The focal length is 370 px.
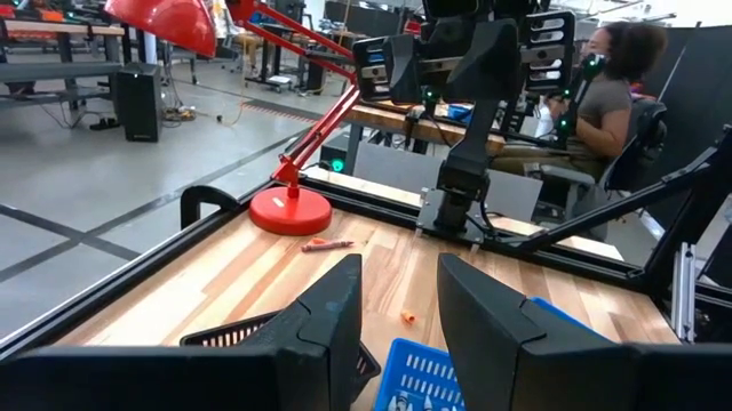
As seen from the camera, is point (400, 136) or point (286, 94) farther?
point (286, 94)

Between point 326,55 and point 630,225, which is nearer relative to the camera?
point 326,55

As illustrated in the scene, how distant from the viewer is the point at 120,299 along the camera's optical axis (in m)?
0.436

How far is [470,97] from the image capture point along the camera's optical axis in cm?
27.0

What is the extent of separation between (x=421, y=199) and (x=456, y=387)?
525 mm

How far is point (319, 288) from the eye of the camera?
8.0 cm

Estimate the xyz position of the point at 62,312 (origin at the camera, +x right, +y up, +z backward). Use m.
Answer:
(-0.324, -0.110, -0.388)

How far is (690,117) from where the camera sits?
3122 millimetres

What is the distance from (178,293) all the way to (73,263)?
1.764 meters

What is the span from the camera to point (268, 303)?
1.560 ft

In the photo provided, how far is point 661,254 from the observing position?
62.1 cm

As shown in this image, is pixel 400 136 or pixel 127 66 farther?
pixel 127 66

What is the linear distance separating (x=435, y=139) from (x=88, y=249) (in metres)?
1.825

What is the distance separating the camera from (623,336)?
21.16 inches

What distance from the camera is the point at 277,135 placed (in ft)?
13.740

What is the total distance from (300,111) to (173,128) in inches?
74.88

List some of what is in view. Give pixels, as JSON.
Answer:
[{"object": "person", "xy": [605, 79]}]

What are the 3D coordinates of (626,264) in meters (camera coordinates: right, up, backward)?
(0.486, -0.105, -0.691)
